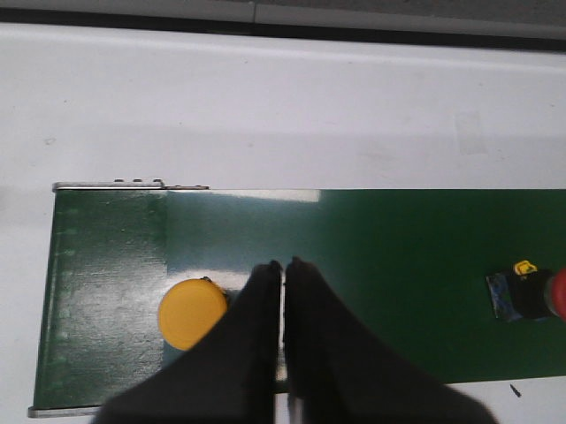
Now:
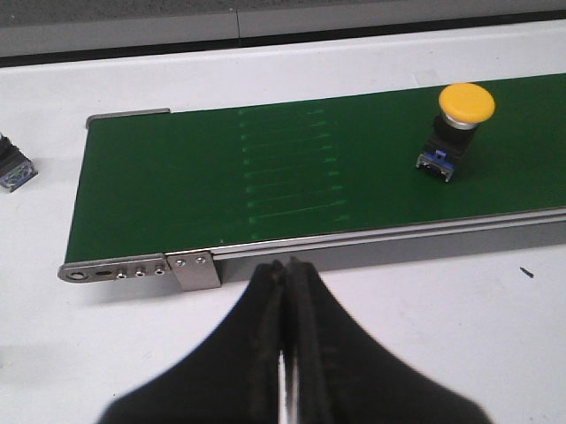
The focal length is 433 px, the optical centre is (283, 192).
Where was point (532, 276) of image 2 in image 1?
[520, 395]
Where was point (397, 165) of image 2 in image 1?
[424, 304]
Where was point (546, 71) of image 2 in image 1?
out of view
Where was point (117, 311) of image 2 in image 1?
hidden
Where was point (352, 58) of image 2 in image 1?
[387, 79]
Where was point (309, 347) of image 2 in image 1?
on the gripper
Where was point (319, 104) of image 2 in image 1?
[347, 198]
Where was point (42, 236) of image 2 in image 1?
[3, 300]
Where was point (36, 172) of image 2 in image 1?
out of view
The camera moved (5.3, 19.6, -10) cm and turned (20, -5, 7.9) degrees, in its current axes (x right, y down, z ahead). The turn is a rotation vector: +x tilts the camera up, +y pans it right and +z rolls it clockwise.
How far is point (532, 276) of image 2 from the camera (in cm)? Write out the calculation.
Same point in image 1: (520, 395)
Lens distortion: small
Corrected for the turn = (520, 395) rotated by (-20, 5, -7.9) degrees = (696, 595)
Parallax in y = 595 - 276 = 319 px
Pixels from centre = 595 - 192 = 403 px
Depth = (focal length * move down - pixels from centre * move ahead) / parallax = (433 * 19.6 - 403 * (-10)) / 319 = (8486.8 - (-4030)) / 319 = 12516.8 / 319 = 39.2 cm
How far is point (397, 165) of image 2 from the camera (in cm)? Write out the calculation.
Same point in image 1: (424, 304)
Lens distortion: small
Corrected for the turn = (424, 304) rotated by (-20, 5, -7.9) degrees = (525, 468)
Parallax in y = 468 - 165 = 303 px
Pixels from centre = 468 - 192 = 276 px
Depth = (focal length * move down - pixels from centre * move ahead) / parallax = (433 * 19.6 - 276 * (-10)) / 303 = (8486.8 - (-2760)) / 303 = 11246.8 / 303 = 37.1 cm
